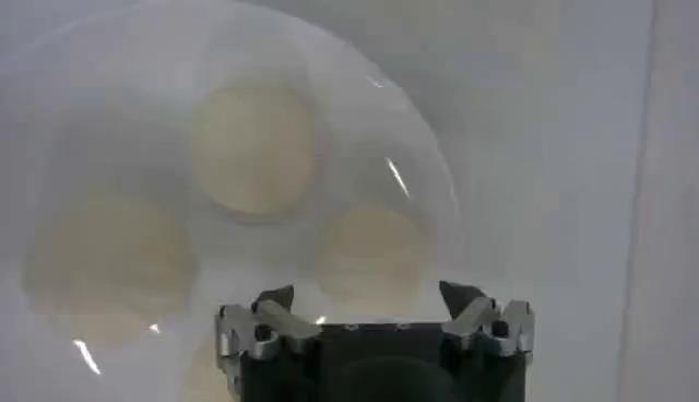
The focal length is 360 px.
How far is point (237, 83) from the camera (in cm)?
21.9
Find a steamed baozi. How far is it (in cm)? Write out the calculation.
Location: (252, 145)
Edge pixels: (253, 86), (253, 214)
Span in pixels = 214 - 86 = 128 px
Actual span ~ 8.1 cm
Distance = focal length * actual span / span in pixels = 360 * 8.1 / 128 = 22.8 cm
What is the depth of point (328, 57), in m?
0.223
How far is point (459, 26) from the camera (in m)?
0.280
